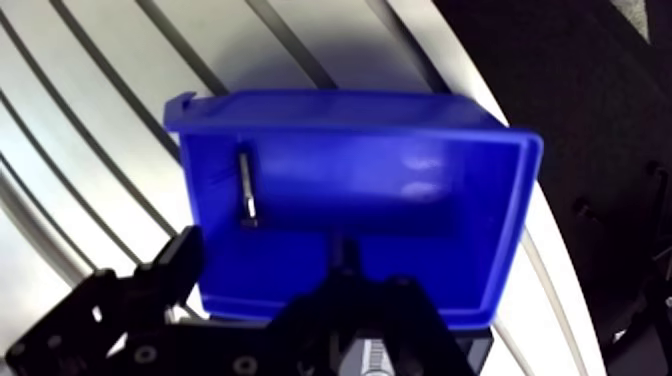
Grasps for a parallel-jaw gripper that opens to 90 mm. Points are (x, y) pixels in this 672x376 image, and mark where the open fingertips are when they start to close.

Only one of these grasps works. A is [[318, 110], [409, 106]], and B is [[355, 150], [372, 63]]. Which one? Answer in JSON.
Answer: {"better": "B", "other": "too_narrow"}

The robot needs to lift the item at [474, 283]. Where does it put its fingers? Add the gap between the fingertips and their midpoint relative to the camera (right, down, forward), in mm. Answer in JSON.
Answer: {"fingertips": [[421, 150], [430, 69]], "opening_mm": 36, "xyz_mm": [41, -38, 160]}

